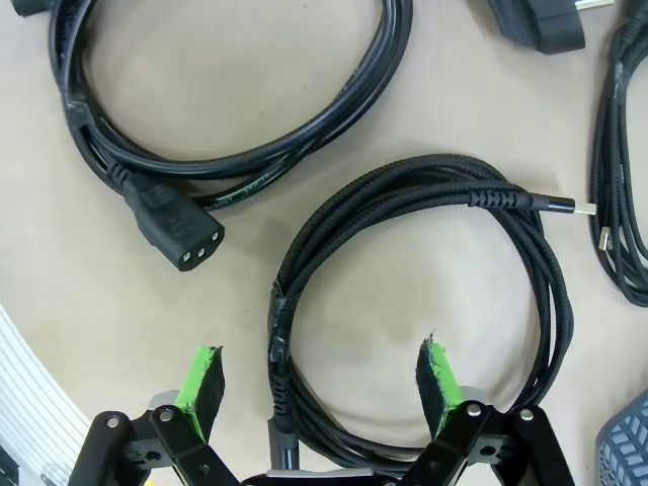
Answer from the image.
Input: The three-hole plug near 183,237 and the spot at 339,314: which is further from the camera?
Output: spot at 339,314
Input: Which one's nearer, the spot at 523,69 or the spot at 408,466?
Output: spot at 523,69
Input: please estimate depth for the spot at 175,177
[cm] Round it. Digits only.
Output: 14
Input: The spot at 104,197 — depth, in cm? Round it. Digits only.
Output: 15
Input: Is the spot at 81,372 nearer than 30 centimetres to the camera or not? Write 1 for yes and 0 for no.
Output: 1
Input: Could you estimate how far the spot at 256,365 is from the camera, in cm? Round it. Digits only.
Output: 18
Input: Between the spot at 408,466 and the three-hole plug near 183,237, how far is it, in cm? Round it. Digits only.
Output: 18
